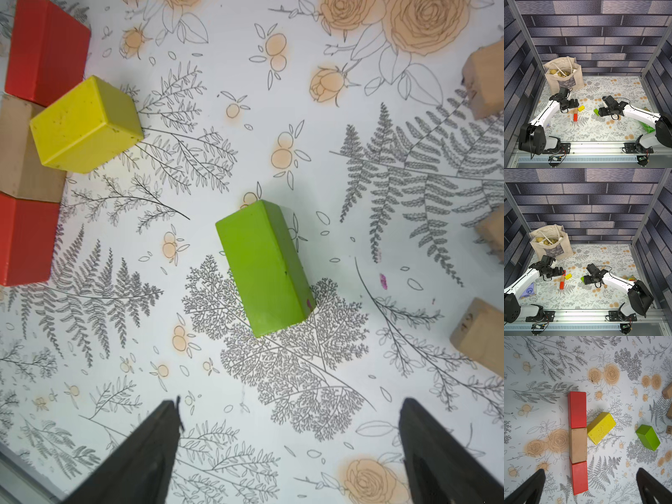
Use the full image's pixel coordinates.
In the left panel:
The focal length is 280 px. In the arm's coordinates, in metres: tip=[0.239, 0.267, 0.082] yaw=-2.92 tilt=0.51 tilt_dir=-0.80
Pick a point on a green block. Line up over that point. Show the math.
Green block: at (264, 265)
Spot straight below the gripper: (321, 341)
Error right in the image ~ -0.025 m
Error up in the image ~ 0.044 m
Image right, in the arm's axes = (cos(yaw), sin(yaw)) = (cos(-2.92), sin(-2.92)) = (-0.976, -0.220)
Image up, in the arm's axes = (-sin(yaw), cos(yaw)) = (0.220, -0.976)
Move = error right * image right + error up * image up = -0.025 * (-0.976, -0.220) + 0.044 * (0.220, -0.976) = (0.034, -0.037) m
Target = tip + move = (0.239, 0.267) + (0.034, -0.037) = (0.273, 0.230) m
Distance to move = sqrt(0.034**2 + (-0.037)**2) = 0.050 m
Lined up before moving (within 0.02 m)? 0.050 >= 0.02, so no
